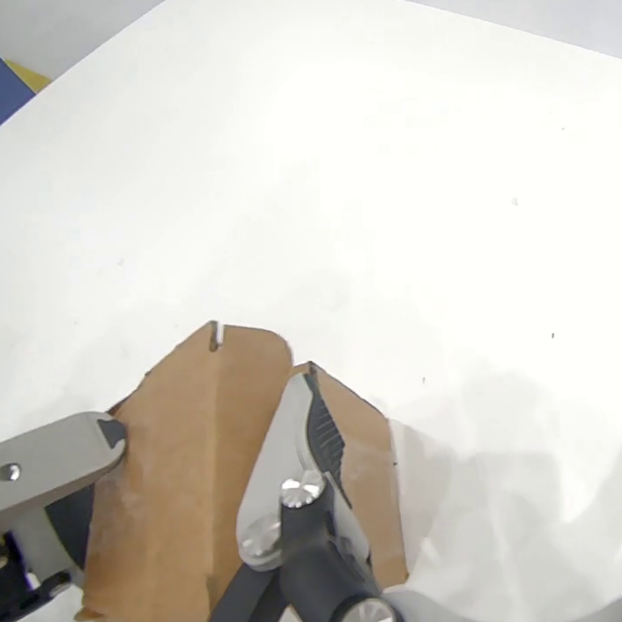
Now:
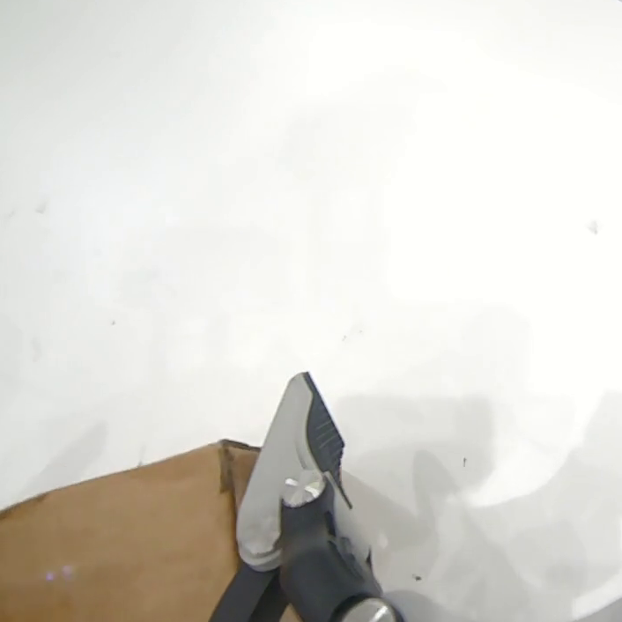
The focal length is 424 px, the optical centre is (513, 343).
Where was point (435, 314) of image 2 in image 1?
[398, 287]
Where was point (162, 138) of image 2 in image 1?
[201, 208]
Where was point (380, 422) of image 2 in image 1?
[362, 365]
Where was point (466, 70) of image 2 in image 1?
[410, 116]
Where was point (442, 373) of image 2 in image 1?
[405, 325]
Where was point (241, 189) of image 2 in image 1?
[257, 230]
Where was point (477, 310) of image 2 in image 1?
[428, 279]
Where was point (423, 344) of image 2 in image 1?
[390, 309]
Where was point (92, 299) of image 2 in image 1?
[163, 318]
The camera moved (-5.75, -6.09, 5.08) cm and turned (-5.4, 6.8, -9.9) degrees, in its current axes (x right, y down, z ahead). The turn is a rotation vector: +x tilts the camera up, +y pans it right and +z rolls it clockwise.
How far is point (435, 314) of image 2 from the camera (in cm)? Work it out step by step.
Match in image 1: (398, 287)
Lens distortion: small
Without the rotation = (398, 287) rotated by (5.4, -6.8, 9.9) degrees = (355, 218)
Shift in y = 218 - 314 = -96 px
Pixels from centre = 218 - 343 = -125 px
Depth = (focal length * move down - pixels from centre * move ahead) / shift = (424 * (-6.09) - (-125) * 5.08) / (-96) = (-2582.16 - (-635)) / (-96) = -1947.16 / (-96) = 20.3 cm
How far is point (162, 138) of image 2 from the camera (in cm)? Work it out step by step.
Match in image 1: (201, 208)
Lens distortion: too large to triangulate
Estimated depth ~ 20.9 cm
